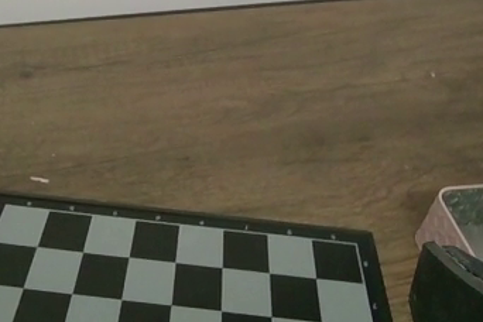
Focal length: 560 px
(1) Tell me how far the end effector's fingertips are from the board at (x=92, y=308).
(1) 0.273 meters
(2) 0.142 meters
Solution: (1) 0.273 meters
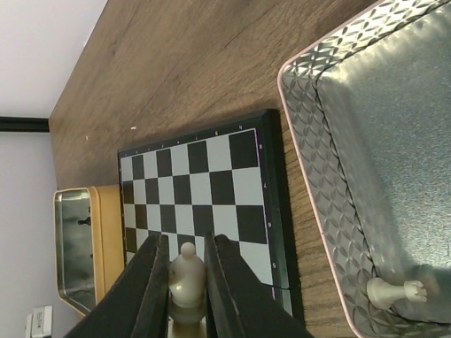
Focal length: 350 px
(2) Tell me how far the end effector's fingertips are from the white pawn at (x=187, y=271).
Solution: 0.013 meters
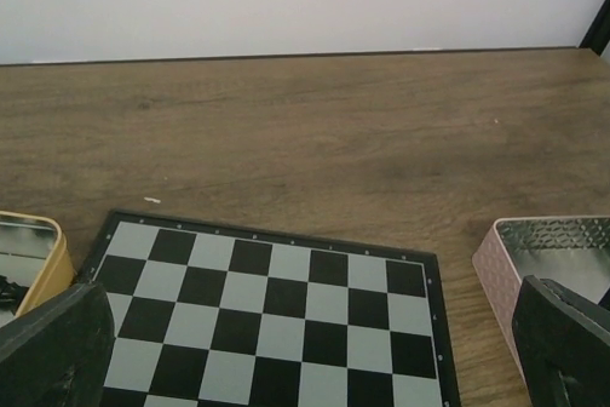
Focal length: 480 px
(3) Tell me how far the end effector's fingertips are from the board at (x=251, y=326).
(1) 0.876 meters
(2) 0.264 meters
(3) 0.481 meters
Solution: (2) 0.264 meters
